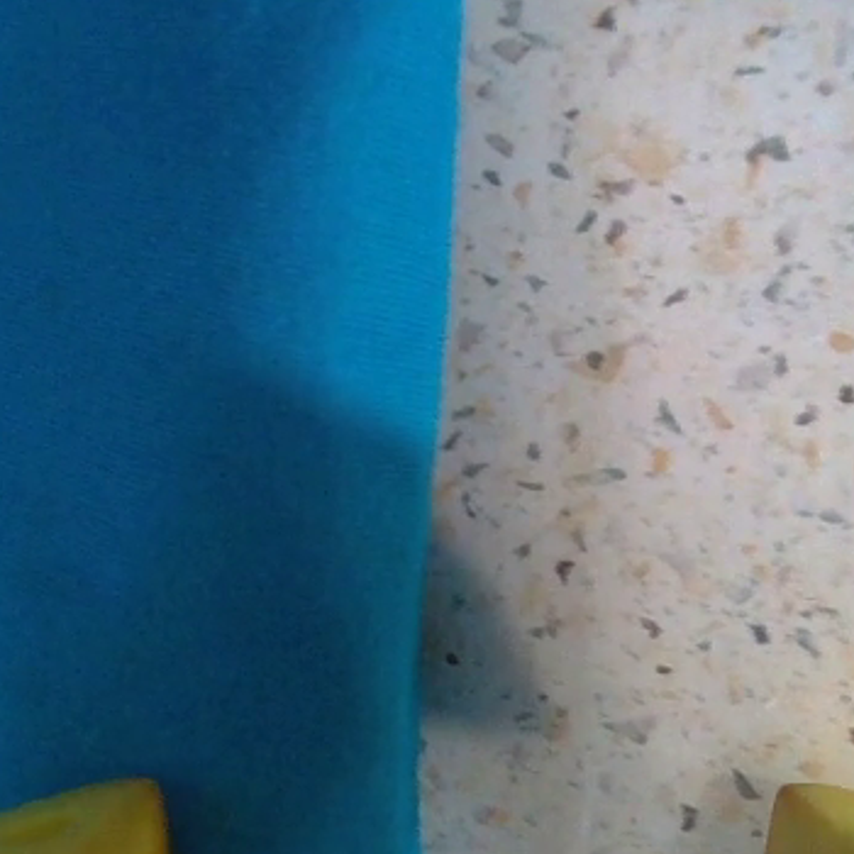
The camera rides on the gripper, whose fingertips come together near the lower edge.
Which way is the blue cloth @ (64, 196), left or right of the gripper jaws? left
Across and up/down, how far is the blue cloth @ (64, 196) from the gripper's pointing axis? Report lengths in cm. left by 4, then up by 6
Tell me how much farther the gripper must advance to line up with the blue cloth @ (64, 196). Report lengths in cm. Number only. 3
